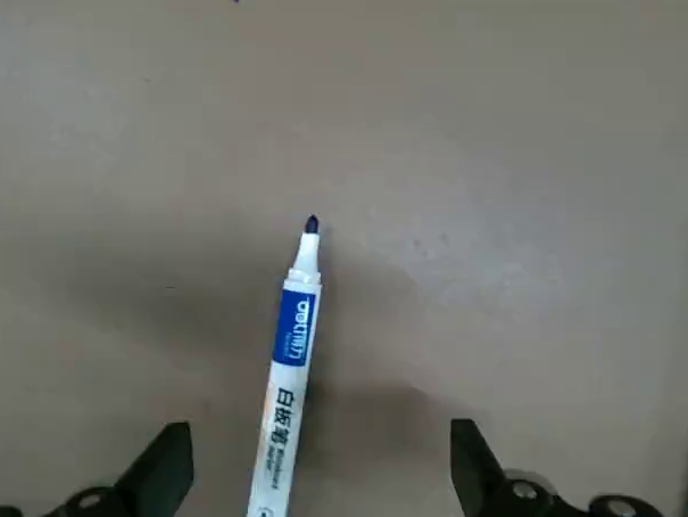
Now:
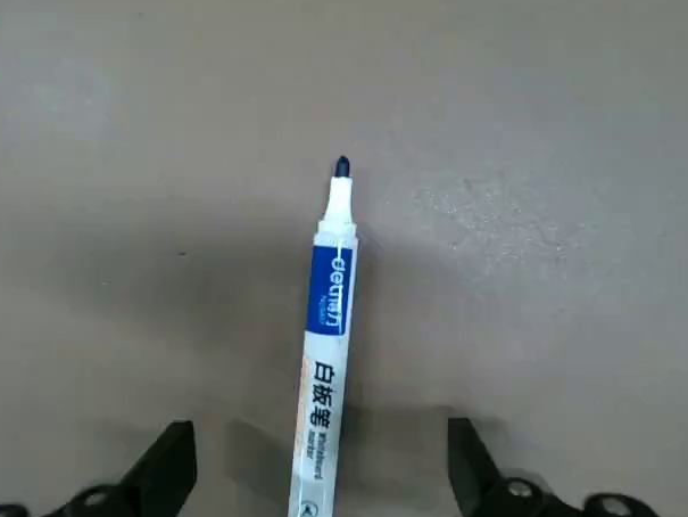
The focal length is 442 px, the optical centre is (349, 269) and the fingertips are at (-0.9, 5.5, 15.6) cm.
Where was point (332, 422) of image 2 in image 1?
[289, 439]
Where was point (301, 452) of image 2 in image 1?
[261, 464]
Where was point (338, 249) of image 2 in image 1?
[303, 294]
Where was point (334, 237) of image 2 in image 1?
[301, 284]
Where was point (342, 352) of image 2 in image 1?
[303, 379]
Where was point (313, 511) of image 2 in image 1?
out of view
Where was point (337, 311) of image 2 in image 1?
[299, 346]
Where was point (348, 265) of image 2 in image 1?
[312, 308]
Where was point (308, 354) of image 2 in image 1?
[273, 381]
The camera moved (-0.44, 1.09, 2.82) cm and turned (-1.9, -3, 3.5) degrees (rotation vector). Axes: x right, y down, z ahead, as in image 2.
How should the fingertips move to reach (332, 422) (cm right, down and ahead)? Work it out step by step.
Same point in image 1: (289, 439)
Lens distortion: small
With the camera's turn undone = (289, 439) rotated by (1.9, 3, -3.5) degrees = (323, 424)
Parallax in x = 323 - 332 = -9 px, too small to triangulate
Depth by eye ≈ 14.5 cm
Right of the camera = (x - centre x) * depth / focal length = (332 - 349) * 14.5 / 442 = -0.6 cm
Down from the camera = (y - centre y) * depth / focal length = (422 - 269) * 14.5 / 442 = 5.0 cm
Offset = (right, down, depth) - fingertips = (-0.6, 5.0, 14.5) - (-0.9, 5.5, 15.6) = (0.3, -0.5, -1.1) cm
Between the fingers? yes
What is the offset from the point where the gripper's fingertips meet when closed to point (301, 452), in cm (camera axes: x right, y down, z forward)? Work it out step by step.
Same point in image 1: (261, 464)
Lens distortion: small
With the camera's turn undone = (261, 464) rotated by (1.9, 3, -3.5) degrees = (297, 449)
Parallax in x = 297 - 301 = -4 px, too small to triangulate
Depth by eye ≈ 14.6 cm
Right of the camera = (x - centre x) * depth / focal length = (301 - 349) * 14.6 / 442 = -1.6 cm
Down from the camera = (y - centre y) * depth / focal length = (452 - 269) * 14.6 / 442 = 6.0 cm
Offset = (right, down, depth) - fingertips = (-1.6, 6.0, 14.6) - (-0.9, 5.5, 15.6) = (-0.7, 0.5, -1.0) cm
Between the fingers? yes
